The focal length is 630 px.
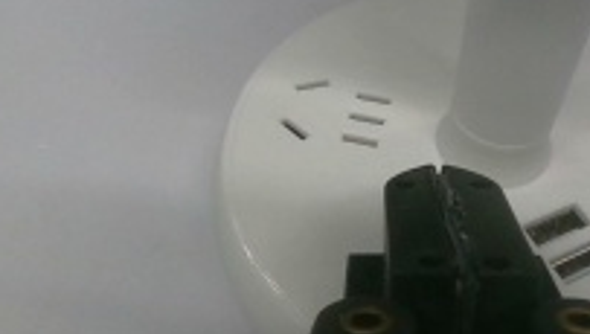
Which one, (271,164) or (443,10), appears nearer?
(271,164)

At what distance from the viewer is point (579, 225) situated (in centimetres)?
11.8

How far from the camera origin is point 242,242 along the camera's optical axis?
0.400 ft

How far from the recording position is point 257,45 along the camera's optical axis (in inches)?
7.90

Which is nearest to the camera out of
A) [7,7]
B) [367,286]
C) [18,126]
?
[367,286]

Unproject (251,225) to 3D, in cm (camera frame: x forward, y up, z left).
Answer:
(12.4, -1.1, 0.8)

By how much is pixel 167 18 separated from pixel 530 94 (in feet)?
0.45

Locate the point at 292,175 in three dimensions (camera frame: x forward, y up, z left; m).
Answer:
(0.130, -0.002, 0.000)

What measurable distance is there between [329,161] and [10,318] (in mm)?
79

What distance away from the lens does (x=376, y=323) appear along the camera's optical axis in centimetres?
7.1

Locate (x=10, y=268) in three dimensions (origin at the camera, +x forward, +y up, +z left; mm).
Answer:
(155, -24, 65)

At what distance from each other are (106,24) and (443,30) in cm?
11.1

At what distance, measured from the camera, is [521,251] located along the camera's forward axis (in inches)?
3.02

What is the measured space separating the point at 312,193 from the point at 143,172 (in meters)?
0.06

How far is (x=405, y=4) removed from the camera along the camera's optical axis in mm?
163

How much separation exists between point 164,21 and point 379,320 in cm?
16.1

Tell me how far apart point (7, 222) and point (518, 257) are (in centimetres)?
13.1

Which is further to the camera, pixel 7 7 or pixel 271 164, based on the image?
pixel 7 7

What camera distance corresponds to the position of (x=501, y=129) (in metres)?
0.12

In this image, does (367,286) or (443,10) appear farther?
(443,10)

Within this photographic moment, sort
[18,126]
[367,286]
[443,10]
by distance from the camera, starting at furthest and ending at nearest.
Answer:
[18,126], [443,10], [367,286]

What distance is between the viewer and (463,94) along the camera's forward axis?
0.397ft

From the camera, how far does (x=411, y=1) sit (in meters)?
0.16
